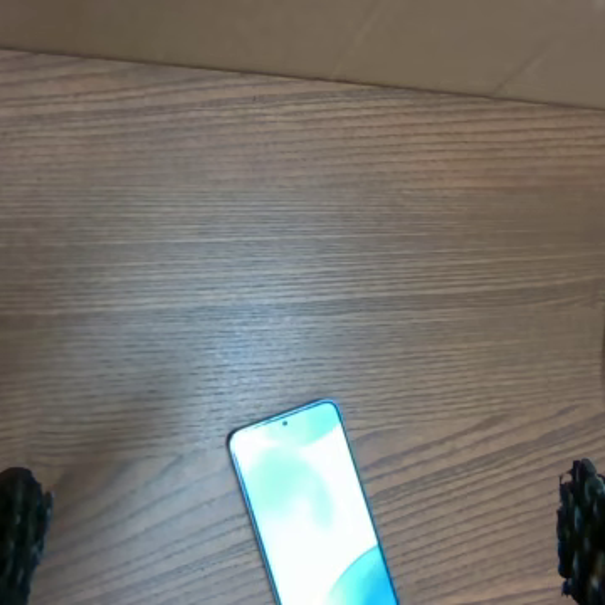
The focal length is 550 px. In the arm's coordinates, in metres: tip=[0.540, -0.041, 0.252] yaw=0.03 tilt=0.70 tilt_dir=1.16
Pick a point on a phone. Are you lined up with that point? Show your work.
Phone: pixel (293, 459)
Going straight down, the gripper lands at: (162, 422)
Offset right in the picture ≈ 0.080 m
Offset up in the picture ≈ -0.023 m
Picture right, in the arm's axes = (cos(yaw), sin(yaw)) = (cos(0.03), sin(0.03)) = (1.000, 0.030)
Picture up, in the arm's axes = (-sin(yaw), cos(yaw)) = (-0.030, 1.000)
Move = offset right × picture right + offset up × picture up = 0.080 × (1.000, 0.030) + (-0.023) × (-0.030, 1.000) = (0.081, -0.021) m
Target = tip + move = (0.540, -0.041) + (0.081, -0.021) = (0.621, -0.062) m
Distance to move = √(0.081² + (-0.021)²) = 0.084 m
Lined up (within 0.02 m)? 0.084 ≥ 0.02, so no
